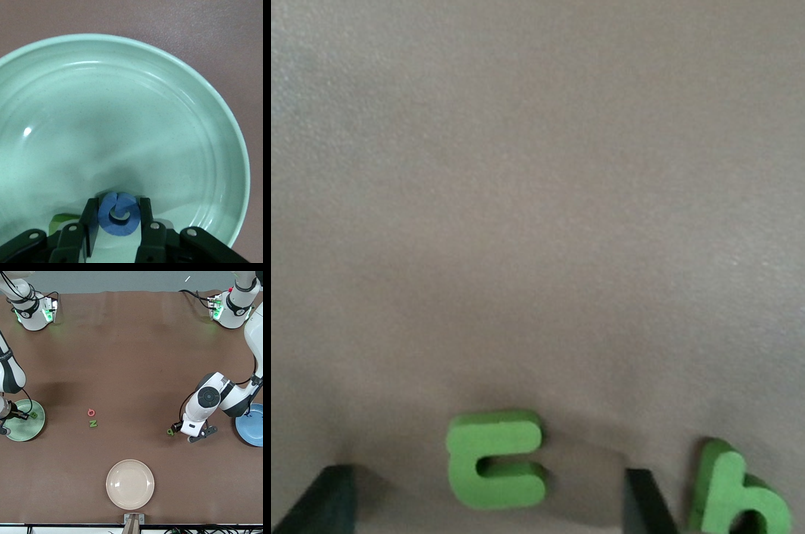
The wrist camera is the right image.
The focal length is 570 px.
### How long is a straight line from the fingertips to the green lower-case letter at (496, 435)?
approx 3 cm

